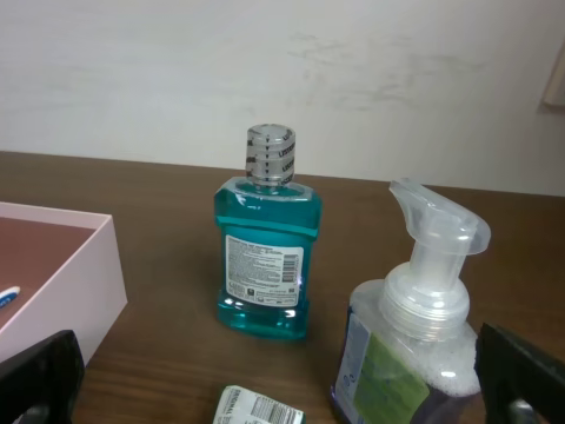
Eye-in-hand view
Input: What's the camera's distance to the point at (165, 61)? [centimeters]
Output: 55.5
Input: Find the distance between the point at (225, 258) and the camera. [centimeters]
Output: 29.3
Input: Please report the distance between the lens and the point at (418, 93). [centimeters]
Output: 55.9
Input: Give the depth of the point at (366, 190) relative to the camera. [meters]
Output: 0.595
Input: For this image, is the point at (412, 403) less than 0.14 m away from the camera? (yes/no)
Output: No.
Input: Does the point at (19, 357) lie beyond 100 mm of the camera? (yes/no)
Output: No.
